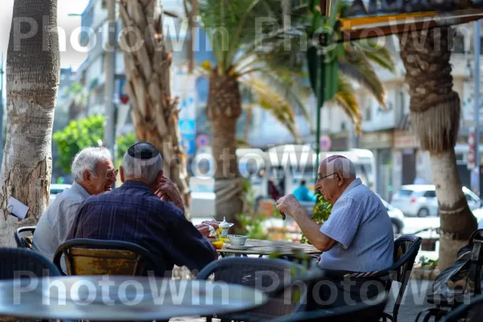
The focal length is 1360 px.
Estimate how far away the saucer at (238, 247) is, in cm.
969.8
